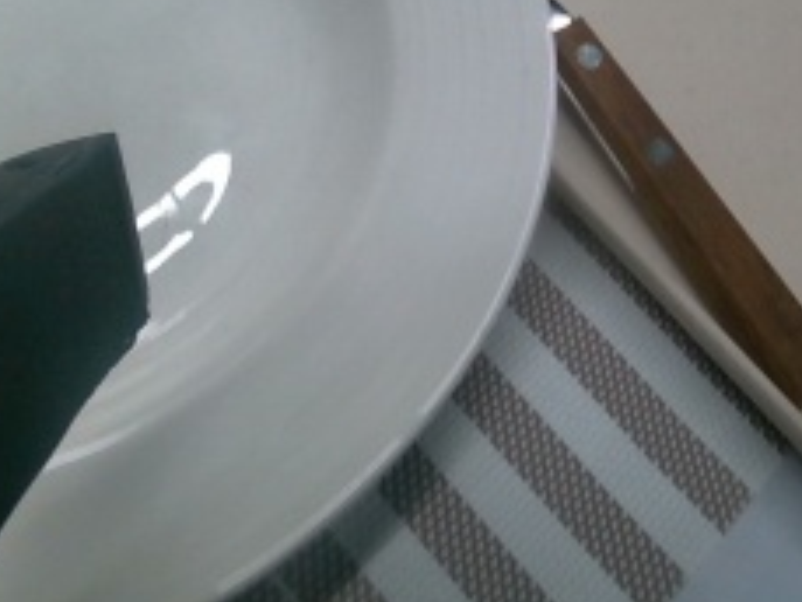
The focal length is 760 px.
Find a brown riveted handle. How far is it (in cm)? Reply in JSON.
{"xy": [747, 295], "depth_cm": 16.1}
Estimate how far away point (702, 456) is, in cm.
15.8
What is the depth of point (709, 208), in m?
0.17
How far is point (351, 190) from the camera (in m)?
0.14
